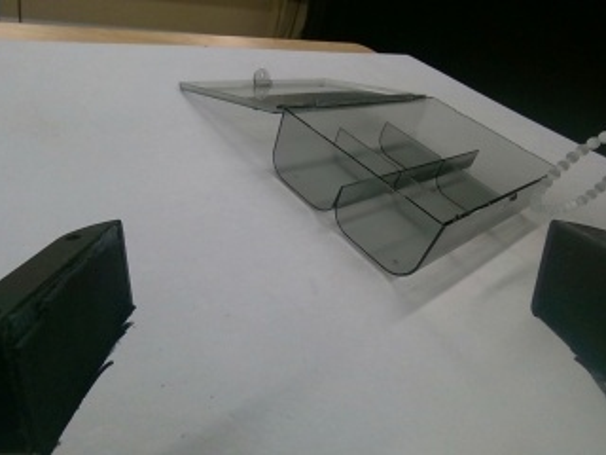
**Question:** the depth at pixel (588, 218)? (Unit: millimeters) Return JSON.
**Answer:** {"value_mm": 371}

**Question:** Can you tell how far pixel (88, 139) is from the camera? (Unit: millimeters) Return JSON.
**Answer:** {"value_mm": 243}

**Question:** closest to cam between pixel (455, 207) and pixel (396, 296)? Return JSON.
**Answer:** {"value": "pixel (396, 296)"}

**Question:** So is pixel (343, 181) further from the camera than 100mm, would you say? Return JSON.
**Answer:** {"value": true}

